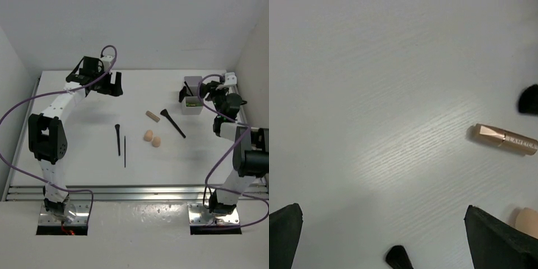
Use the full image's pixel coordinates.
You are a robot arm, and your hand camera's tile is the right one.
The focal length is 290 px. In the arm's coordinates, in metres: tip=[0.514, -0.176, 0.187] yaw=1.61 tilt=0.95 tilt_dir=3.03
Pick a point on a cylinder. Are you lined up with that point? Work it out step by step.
Cylinder: at (506, 138)
Spot straight below the gripper: (358, 201)
Offset right in the picture ≈ 0.171 m
Offset up in the picture ≈ 0.071 m
Picture right, in the arm's axes = (cos(yaw), sin(yaw)) = (cos(1.61), sin(1.61)) = (-0.039, 0.999)
Picture up, in the arm's axes = (-sin(yaw), cos(yaw)) = (-0.999, -0.039)
Move = offset right · picture right + offset up · picture up = 0.171 · (-0.039, 0.999) + 0.071 · (-0.999, -0.039) = (-0.078, 0.168) m
Goal = tip + move = (0.514, -0.176) + (-0.078, 0.168) = (0.436, -0.008) m
Distance to move = √((-0.078)² + 0.168²) = 0.185 m
Lined up (within 0.02 m)? 0.185 ≥ 0.02, so no
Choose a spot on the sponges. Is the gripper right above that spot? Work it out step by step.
Sponges: at (533, 223)
Spot straight below the gripper: (358, 201)
Offset right in the picture ≈ 0.200 m
Offset up in the picture ≈ -0.028 m
Picture right, in the arm's axes = (cos(yaw), sin(yaw)) = (cos(1.61), sin(1.61)) = (-0.039, 0.999)
Picture up, in the arm's axes = (-sin(yaw), cos(yaw)) = (-0.999, -0.039)
Move = offset right · picture right + offset up · picture up = 0.200 · (-0.039, 0.999) + (-0.028) · (-0.999, -0.039) = (0.020, 0.201) m
Goal = tip + move = (0.514, -0.176) + (0.020, 0.201) = (0.534, 0.025) m
Distance to move = √(0.020² + 0.201²) = 0.202 m
Lined up (within 0.02 m)? 0.202 ≥ 0.02, so no
